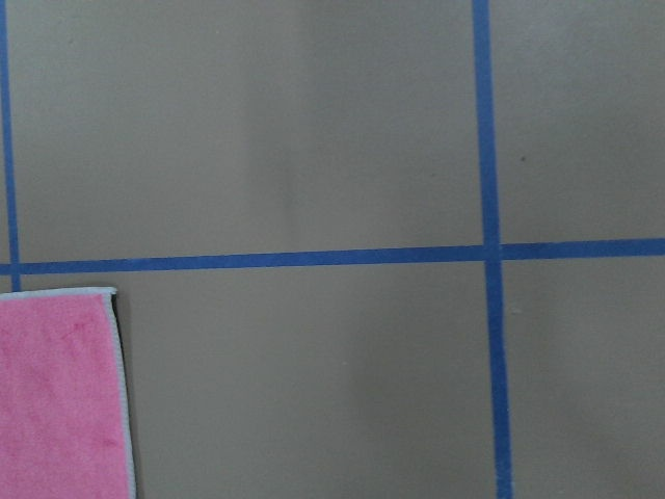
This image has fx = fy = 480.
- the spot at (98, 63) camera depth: 0.389 m
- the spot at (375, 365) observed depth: 0.329 m
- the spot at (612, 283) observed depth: 0.290 m
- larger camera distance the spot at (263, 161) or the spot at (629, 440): the spot at (263, 161)
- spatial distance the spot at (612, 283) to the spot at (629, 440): 0.094 m
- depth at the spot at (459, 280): 0.312 m
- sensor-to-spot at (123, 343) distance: 0.387 m
